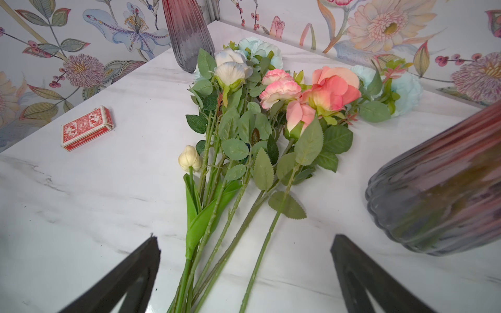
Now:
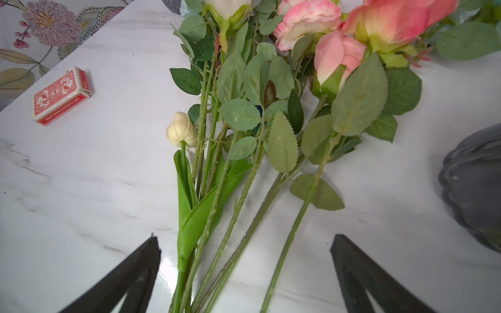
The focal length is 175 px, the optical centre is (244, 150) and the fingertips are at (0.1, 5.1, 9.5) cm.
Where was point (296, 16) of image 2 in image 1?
[273, 89]
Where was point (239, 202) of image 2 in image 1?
[232, 212]
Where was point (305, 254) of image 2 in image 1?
[280, 251]
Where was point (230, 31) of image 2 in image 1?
[230, 92]
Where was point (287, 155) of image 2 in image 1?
[267, 178]
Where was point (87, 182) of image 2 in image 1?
[105, 198]
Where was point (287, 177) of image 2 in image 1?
[266, 193]
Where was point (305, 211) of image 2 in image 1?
[277, 219]
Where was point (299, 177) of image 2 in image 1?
[274, 193]
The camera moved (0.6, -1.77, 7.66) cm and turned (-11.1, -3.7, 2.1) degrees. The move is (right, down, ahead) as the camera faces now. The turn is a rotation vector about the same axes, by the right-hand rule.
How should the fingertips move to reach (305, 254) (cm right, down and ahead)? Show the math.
Match in image 1: (280, 251)
Lens distortion: small
With the camera's turn undone = (280, 251) rotated by (11.1, 3.7, -2.1) degrees = (291, 210)
Parallax in y = 210 - 254 = -44 px
Pixels from centre = 210 - 150 = 60 px
Depth = (focal length * move down - pixels from centre * move ahead) / parallax = (175 * (-1.77) - 60 * 7.66) / (-44) = (-309.75 - 459.6) / (-44) = -769.35 / (-44) = 17.5 cm
Right of the camera ~ 6.1 cm
Down from the camera ~ 9.7 cm
Offset = (right, down, depth) - fingertips = (6.1, 9.7, 17.5) - (0.1, 5.1, 9.5) = (6.0, 4.6, 8.0) cm
If I closed now, would that point be between the fingertips? no
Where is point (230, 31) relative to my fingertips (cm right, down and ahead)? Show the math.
Match in image 1: (230, 92)
Lens distortion: small
With the camera's turn undone = (230, 92) rotated by (11.1, 3.7, -2.1) degrees = (238, 52)
Parallax in y = 52 - 31 = 21 px
Pixels from centre = 52 - 150 = -98 px
Depth = (focal length * move down - pixels from centre * move ahead) / parallax = (175 * (-1.77) - (-98) * 7.66) / 21 = (-309.75 - (-750.68)) / 21 = 440.93 / 21 = 21.0 cm
Right of the camera ~ -1.7 cm
Down from the camera ~ -13.3 cm
Offset = (right, down, depth) - fingertips = (-1.7, -13.3, 21.0) - (0.1, 5.1, 9.5) = (-1.8, -18.4, 11.5) cm
If I closed now, would that point be between the fingertips? no
